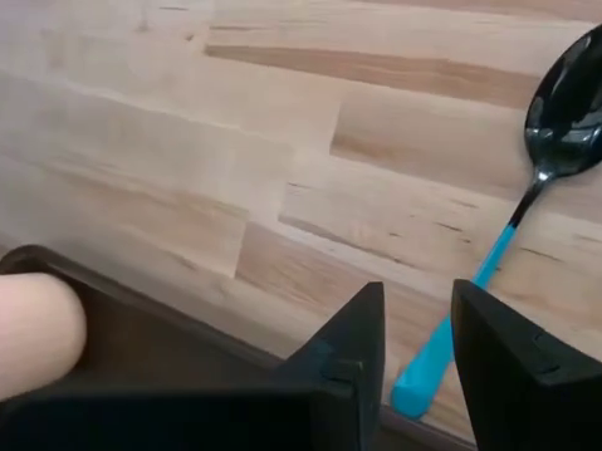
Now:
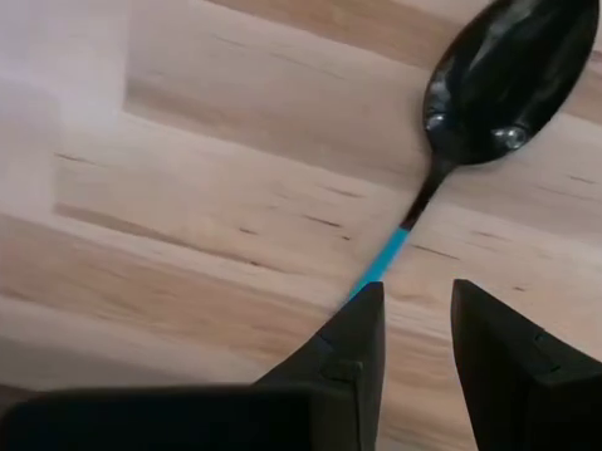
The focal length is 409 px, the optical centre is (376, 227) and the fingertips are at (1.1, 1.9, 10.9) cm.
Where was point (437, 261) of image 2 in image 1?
[544, 263]
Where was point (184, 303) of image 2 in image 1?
[343, 291]
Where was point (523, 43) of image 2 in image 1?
[588, 69]
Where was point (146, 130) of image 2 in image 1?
[339, 164]
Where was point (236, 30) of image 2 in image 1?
[401, 100]
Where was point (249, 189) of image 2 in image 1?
[398, 202]
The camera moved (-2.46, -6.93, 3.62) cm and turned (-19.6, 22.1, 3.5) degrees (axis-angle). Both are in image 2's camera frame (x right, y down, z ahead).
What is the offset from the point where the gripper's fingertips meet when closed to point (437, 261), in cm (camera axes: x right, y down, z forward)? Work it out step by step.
Same point in image 1: (544, 263)
Lens distortion: small
Without the rotation = (544, 263) rotated by (19.6, -22.1, -3.5) degrees = (376, 116)
Shift in y = 116 - 261 = -145 px
Pixels from centre = 116 - 227 = -111 px
Depth = (focal length * move down - pixels from centre * move ahead) / shift = (409 * (-6.93) - (-111) * 3.62) / (-145) = (-2834.37 - (-401.82)) / (-145) = -2432.55 / (-145) = 16.8 cm
Right of the camera = (x - centre x) * depth / focal length = (437 - 376) * 16.8 / 409 = 2.5 cm
Down from the camera = (y - centre y) * depth / focal length = (261 - 227) * 16.8 / 409 = 1.4 cm
Offset = (right, down, depth) - fingertips = (2.5, 1.4, 16.8) - (1.1, 1.9, 10.9) = (1.4, -0.5, 5.9) cm
Is that point where the fingertips would close? no
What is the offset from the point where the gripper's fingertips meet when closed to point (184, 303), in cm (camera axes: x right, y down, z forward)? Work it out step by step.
Same point in image 1: (343, 291)
Lens distortion: small
Without the rotation = (343, 291) rotated by (19.6, -22.1, -3.5) degrees = (168, 155)
Shift in y = 155 - 303 = -148 px
Pixels from centre = 155 - 227 = -72 px
Depth = (focal length * move down - pixels from centre * move ahead) / shift = (409 * (-6.93) - (-72) * 3.62) / (-148) = (-2834.37 - (-260.64)) / (-148) = -2573.73 / (-148) = 17.4 cm
Right of the camera = (x - centre x) * depth / focal length = (184 - 376) * 17.4 / 409 = -8.2 cm
Down from the camera = (y - centre y) * depth / focal length = (303 - 227) * 17.4 / 409 = 3.2 cm
Offset = (right, down, depth) - fingertips = (-8.2, 3.2, 17.4) - (1.1, 1.9, 10.9) = (-9.3, 1.3, 6.5) cm
Is that point where the fingertips would close? no
